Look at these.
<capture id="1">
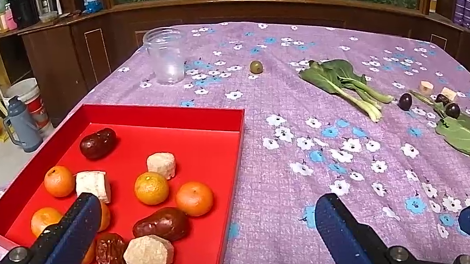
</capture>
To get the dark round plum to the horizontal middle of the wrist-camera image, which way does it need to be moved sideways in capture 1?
left
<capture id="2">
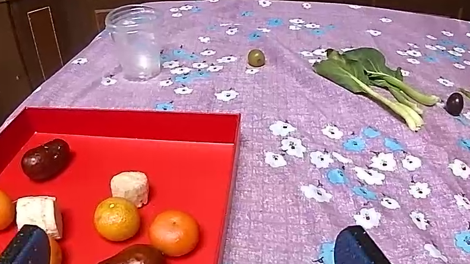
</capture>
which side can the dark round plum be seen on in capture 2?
right
